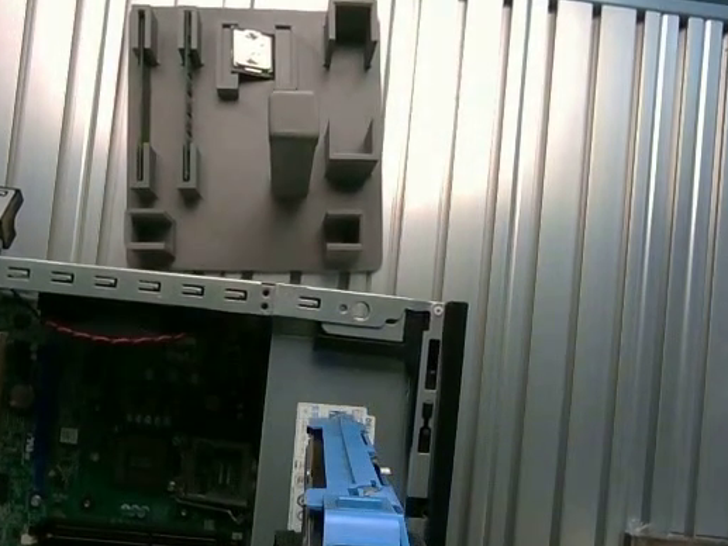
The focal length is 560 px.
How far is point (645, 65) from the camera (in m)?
0.487
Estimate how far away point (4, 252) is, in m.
0.449
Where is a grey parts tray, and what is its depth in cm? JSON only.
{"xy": [256, 128], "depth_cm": 45.5}
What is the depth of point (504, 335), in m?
0.472
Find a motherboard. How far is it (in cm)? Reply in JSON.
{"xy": [95, 462], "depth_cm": 42.8}
